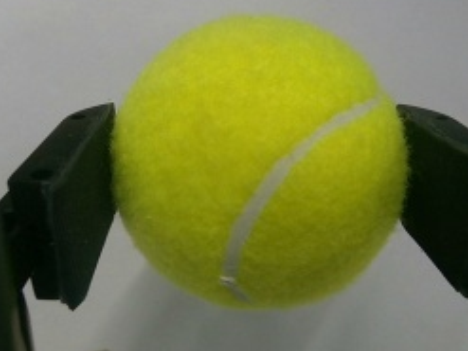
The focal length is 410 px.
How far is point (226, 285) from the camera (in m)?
0.072
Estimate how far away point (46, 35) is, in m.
0.200
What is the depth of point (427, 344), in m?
0.166
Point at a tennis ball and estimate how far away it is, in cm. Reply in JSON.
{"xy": [258, 145], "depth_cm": 6.4}
